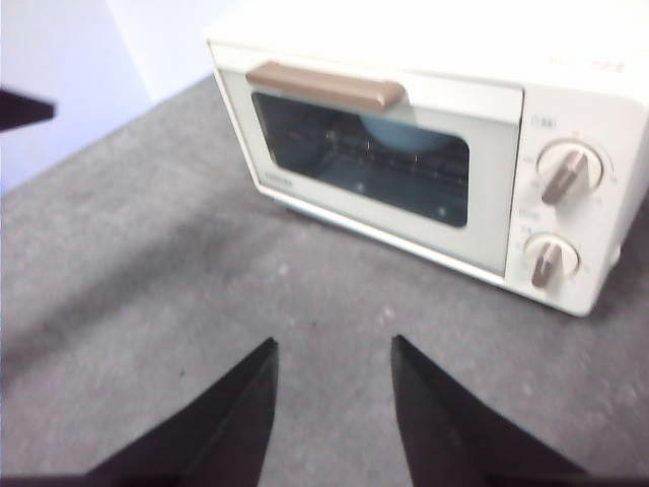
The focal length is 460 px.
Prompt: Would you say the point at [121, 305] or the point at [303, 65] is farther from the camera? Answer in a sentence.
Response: That would be the point at [121, 305].

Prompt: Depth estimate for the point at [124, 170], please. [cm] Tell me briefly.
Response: Close to 68.1 cm.

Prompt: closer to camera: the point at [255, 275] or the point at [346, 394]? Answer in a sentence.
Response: The point at [346, 394] is closer to the camera.

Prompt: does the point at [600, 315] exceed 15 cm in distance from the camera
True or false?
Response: True.

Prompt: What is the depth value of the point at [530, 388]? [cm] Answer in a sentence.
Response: Its depth is about 34.0 cm.

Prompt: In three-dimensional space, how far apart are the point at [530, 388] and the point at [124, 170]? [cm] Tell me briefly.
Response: Around 60.8 cm.

